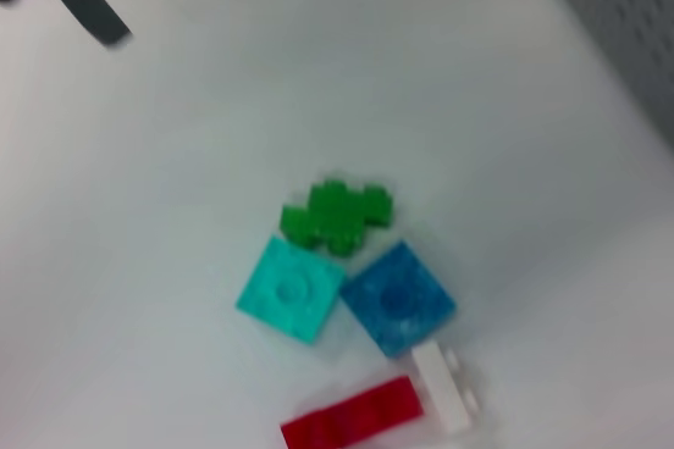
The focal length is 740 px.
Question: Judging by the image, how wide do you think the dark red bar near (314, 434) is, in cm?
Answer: 1.4

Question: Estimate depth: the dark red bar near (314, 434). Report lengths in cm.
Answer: 25.6

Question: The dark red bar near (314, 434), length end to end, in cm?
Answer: 4.8

